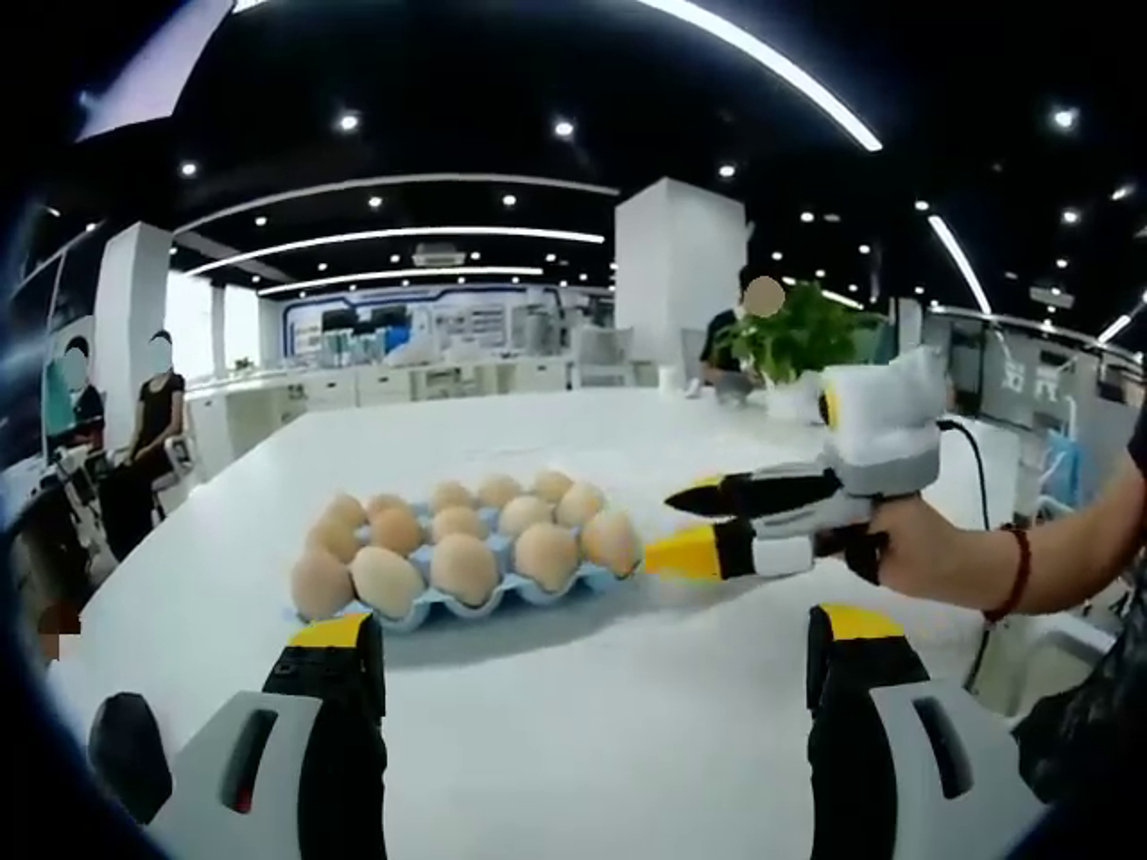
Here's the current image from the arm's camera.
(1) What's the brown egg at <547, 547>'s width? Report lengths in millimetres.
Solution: approx. 37 millimetres
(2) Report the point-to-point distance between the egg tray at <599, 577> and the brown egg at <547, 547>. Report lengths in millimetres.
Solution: approx. 41 millimetres
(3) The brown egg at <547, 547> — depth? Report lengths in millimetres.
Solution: approx. 218 millimetres
